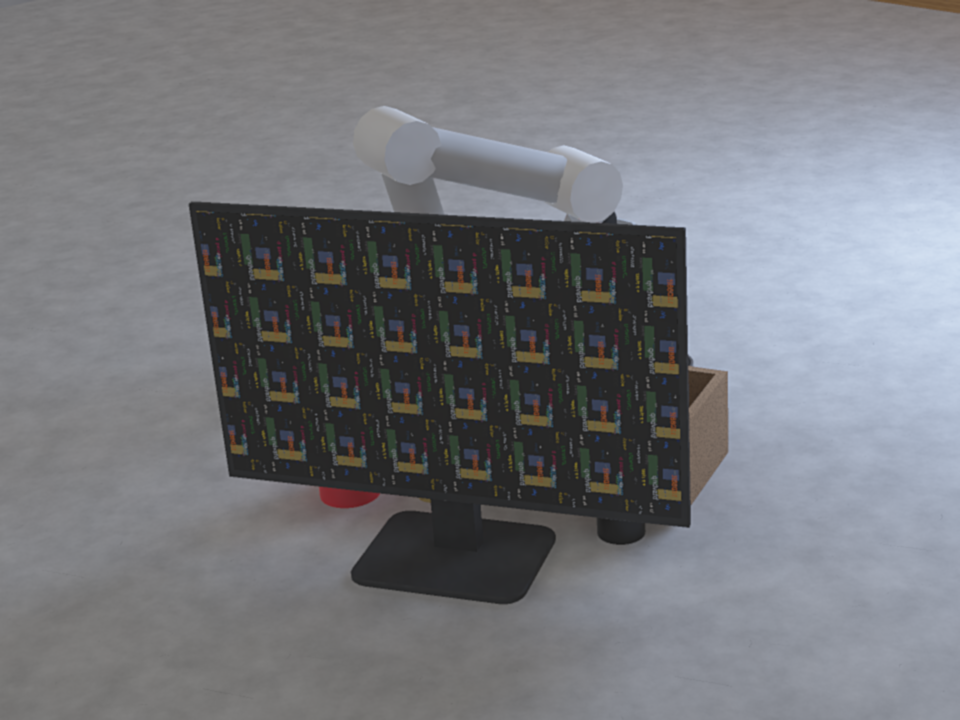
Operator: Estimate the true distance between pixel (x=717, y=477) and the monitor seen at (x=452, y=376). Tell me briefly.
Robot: Pixel (x=717, y=477) and the monitor seen at (x=452, y=376) sit about 1.5 feet from each other.
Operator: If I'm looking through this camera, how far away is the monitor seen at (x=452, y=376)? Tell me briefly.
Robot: The monitor seen at (x=452, y=376) has a depth from the camera of 6.3 feet.
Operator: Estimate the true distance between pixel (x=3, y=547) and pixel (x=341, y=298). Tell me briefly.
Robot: Measured point to point, pixel (x=3, y=547) and pixel (x=341, y=298) are 1.9 feet apart.
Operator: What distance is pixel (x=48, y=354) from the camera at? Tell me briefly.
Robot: The estimated depth of pixel (x=48, y=354) from the camera is 8.8 feet.
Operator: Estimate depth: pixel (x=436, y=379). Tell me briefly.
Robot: From the viewpoint of this photo, pixel (x=436, y=379) is 6.3 feet away.
